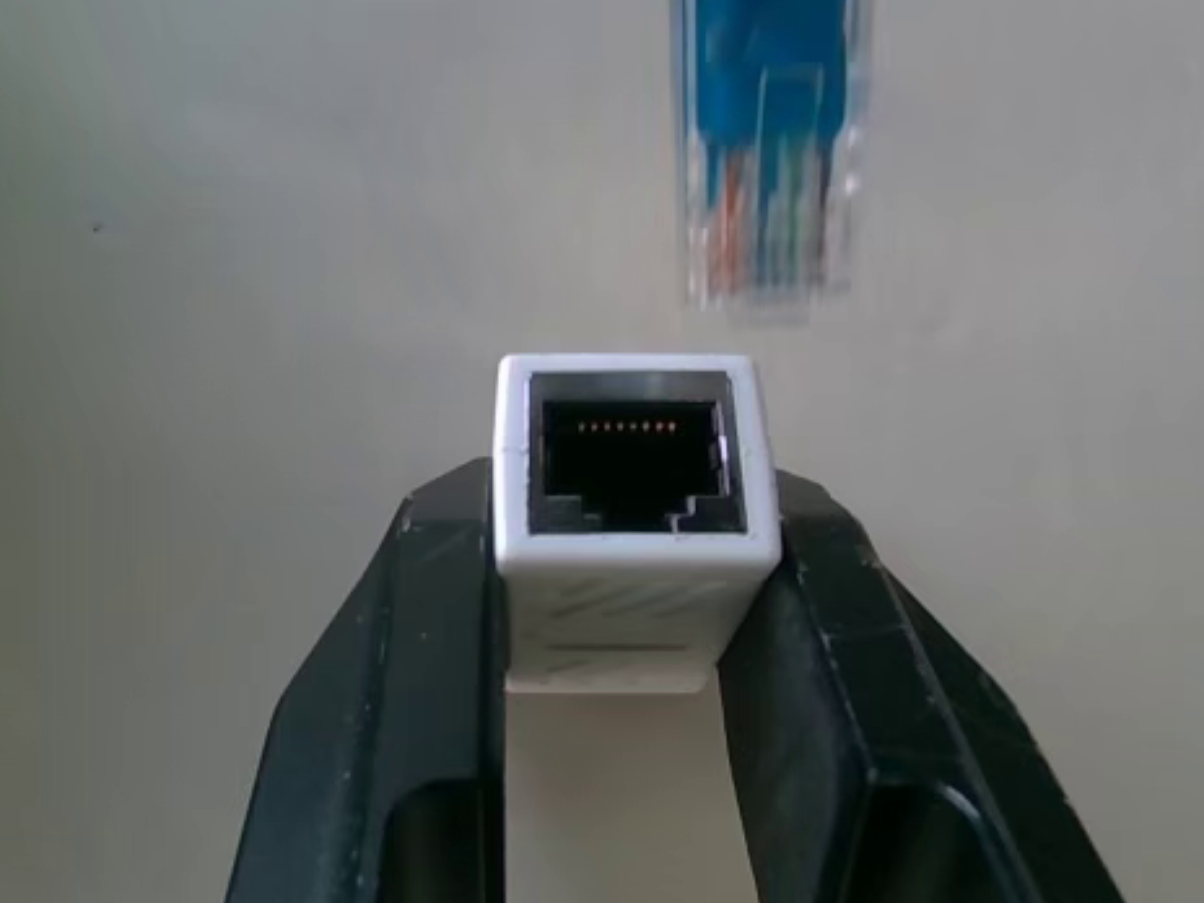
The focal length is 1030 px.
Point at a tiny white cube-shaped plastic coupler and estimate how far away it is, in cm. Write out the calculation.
Position in the image: (631, 476)
Edge pixels: (494, 522), (779, 522)
Apparent span = 779 - 494 = 285 px
Physical span ~ 2.2 cm
Depth = focal length * physical span / apparent span = 1030 * 2.2 / 285 = 8.0 cm
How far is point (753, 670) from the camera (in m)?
0.08
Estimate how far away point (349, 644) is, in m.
0.07
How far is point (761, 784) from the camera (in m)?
0.08
